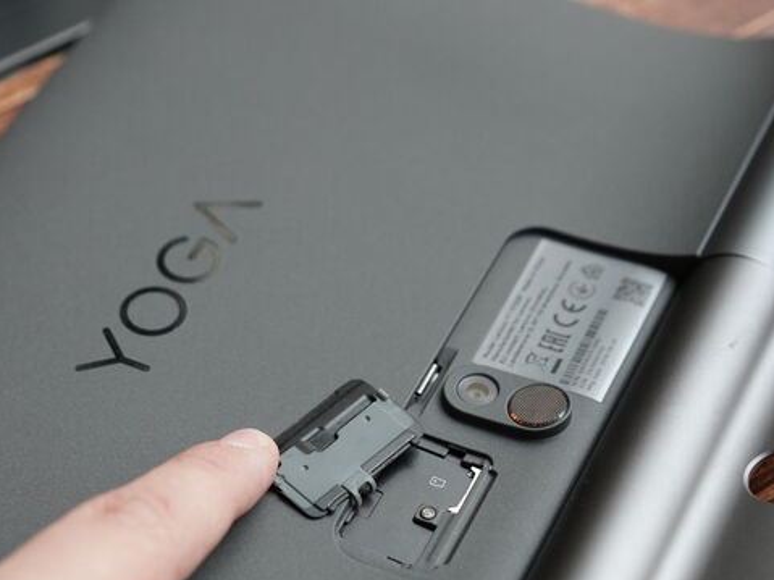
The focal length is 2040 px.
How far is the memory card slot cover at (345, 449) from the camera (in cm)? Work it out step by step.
Edge pixels: (384, 393), (291, 505)
True size ~ 2.7 cm
Apparent size = sqrt((384 - 291)**2 + (505 - 393)**2) = 146 px
Depth = focal length * true size / apparent size = 2040 * 2.7 / 146 = 37.7 cm
